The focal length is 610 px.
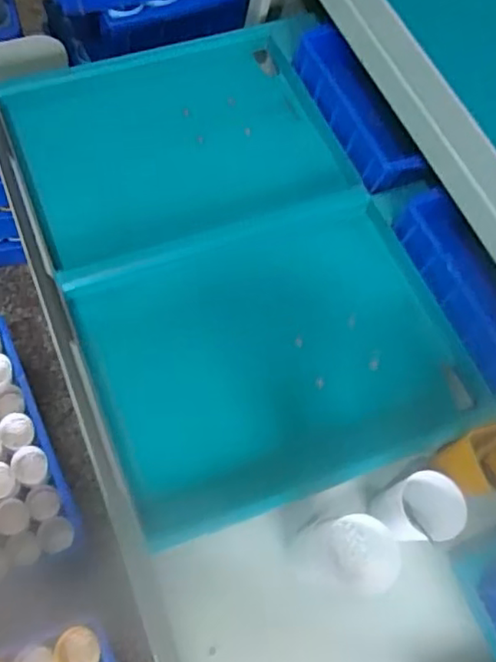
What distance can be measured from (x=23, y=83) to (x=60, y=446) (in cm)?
72.3

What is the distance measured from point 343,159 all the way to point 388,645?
21.54 inches

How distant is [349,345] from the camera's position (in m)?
0.723

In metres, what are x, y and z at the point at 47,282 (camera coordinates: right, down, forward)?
(-0.242, -0.059, 0.695)

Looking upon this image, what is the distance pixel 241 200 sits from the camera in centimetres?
74.1

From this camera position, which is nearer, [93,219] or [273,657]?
[273,657]

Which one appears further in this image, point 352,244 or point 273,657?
point 352,244

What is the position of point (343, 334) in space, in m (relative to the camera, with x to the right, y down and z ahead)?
(0.104, 0.002, 0.727)

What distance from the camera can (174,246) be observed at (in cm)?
68.9

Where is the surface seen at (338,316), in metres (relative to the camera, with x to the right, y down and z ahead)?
(0.100, -0.020, 0.737)

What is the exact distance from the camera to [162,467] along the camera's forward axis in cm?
63.8

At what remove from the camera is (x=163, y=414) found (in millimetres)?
665

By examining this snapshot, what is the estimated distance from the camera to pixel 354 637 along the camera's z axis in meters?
0.641

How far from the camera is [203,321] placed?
70.1 cm

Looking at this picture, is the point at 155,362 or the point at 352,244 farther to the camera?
the point at 352,244

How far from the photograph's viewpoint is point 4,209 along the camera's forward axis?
1.116 m

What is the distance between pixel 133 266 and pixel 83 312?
79 mm

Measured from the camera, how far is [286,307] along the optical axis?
2.359 ft

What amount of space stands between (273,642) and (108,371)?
12.72 inches

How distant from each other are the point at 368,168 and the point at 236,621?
535 mm

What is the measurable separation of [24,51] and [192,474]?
1.978ft
